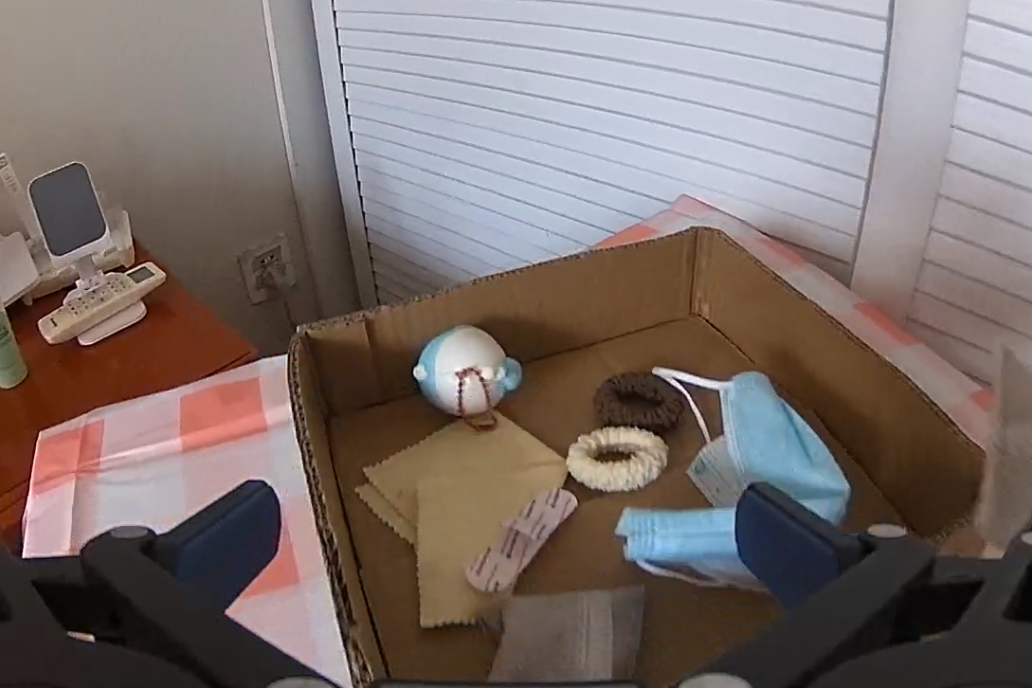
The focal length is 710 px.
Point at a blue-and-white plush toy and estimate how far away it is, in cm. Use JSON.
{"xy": [460, 353], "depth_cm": 35.1}
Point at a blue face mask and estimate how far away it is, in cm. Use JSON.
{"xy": [765, 443], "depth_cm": 28.3}
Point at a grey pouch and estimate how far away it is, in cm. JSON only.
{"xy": [575, 636], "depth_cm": 23.6}
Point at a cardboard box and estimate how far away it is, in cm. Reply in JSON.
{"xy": [692, 302], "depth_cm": 44.0}
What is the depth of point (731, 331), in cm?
41.4
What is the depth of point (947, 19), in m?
0.345
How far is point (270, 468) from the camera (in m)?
0.368
